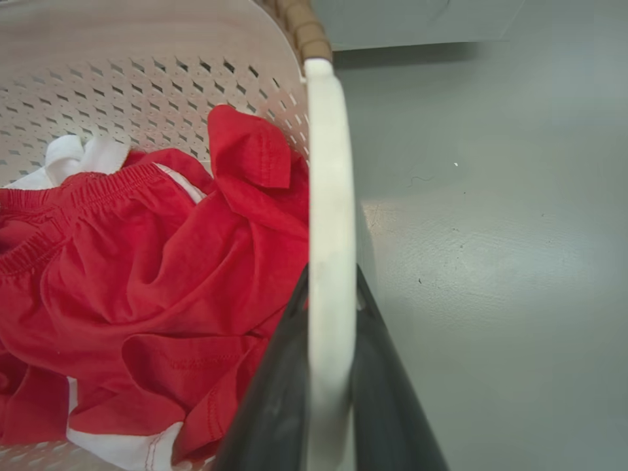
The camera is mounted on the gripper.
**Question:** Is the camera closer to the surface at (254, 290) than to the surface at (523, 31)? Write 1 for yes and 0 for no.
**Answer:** 1

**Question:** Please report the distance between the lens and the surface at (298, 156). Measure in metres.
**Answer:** 0.198 m

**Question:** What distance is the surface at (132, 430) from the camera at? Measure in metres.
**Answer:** 0.177 m

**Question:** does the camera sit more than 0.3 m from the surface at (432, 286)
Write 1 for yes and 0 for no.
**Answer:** 0

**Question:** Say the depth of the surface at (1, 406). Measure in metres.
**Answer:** 0.208 m

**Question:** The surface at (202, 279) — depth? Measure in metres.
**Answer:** 0.181 m

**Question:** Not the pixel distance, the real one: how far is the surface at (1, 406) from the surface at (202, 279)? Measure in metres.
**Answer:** 0.167 m

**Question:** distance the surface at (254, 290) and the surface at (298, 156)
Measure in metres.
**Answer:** 0.083 m

